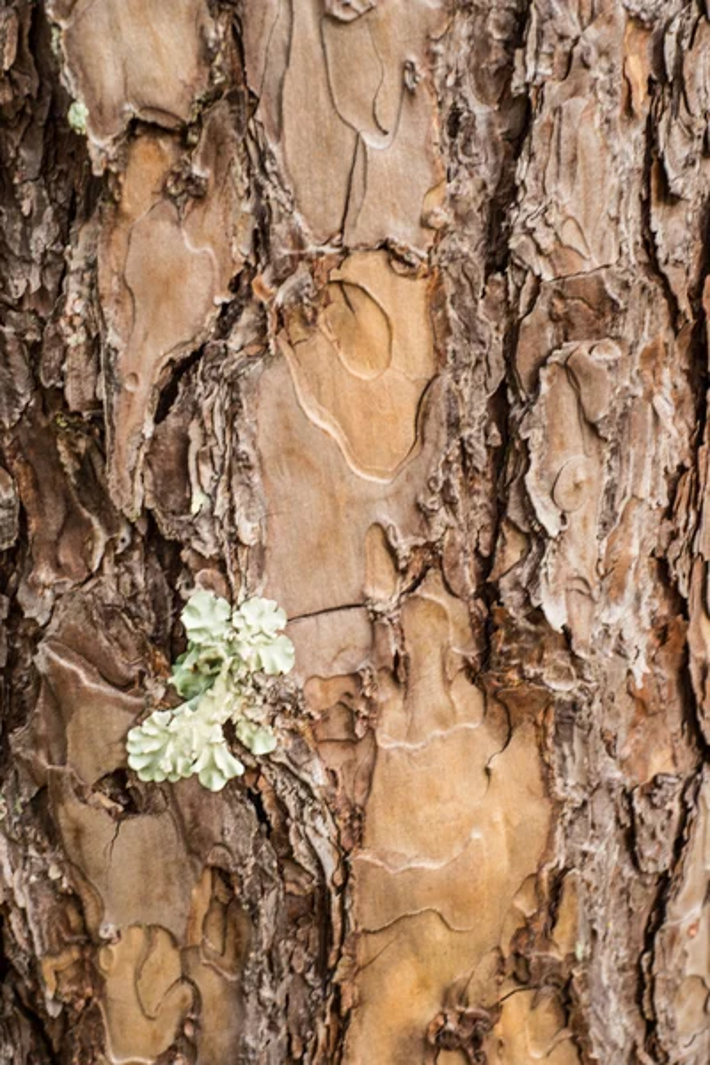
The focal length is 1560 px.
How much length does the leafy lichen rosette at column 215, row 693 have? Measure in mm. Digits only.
48
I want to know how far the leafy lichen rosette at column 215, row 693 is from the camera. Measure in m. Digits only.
0.369
